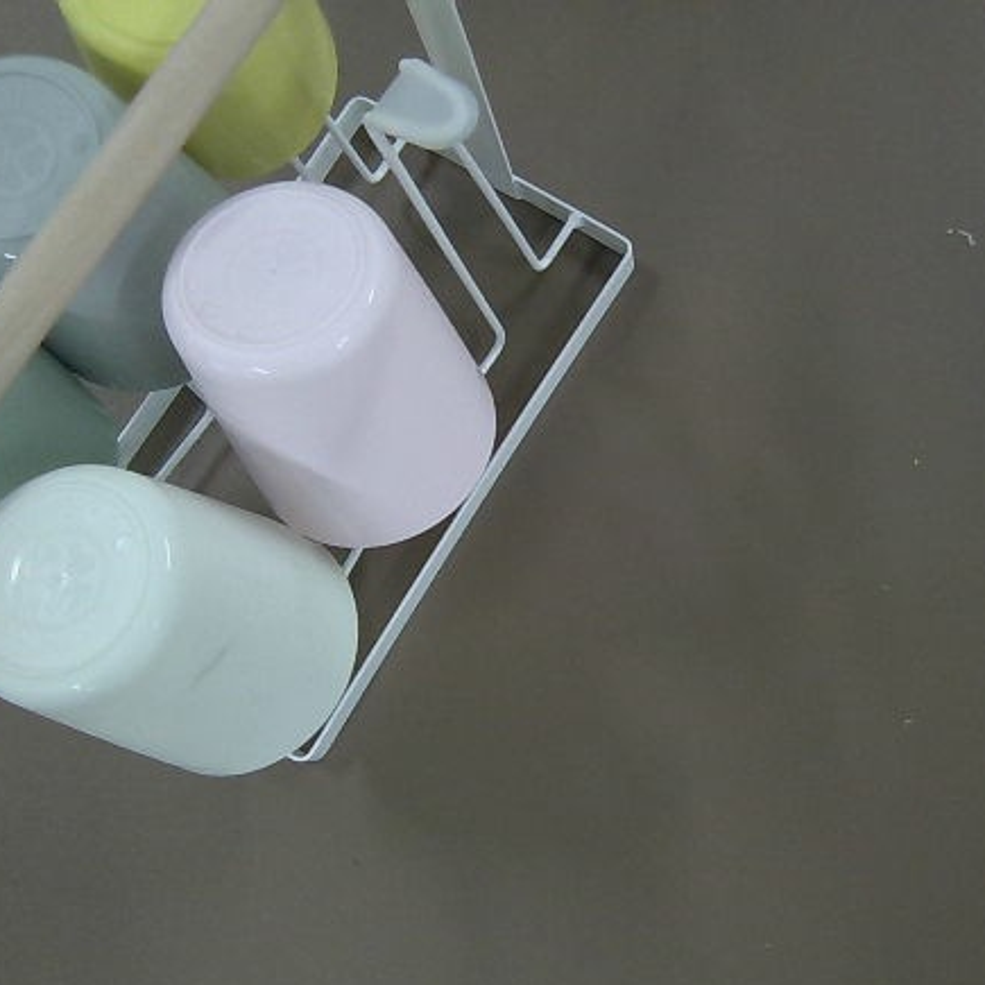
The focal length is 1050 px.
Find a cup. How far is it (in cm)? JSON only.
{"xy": [345, 390], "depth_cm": 25.4}
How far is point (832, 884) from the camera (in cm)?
36.8
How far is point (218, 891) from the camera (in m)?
0.38
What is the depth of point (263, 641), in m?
0.27
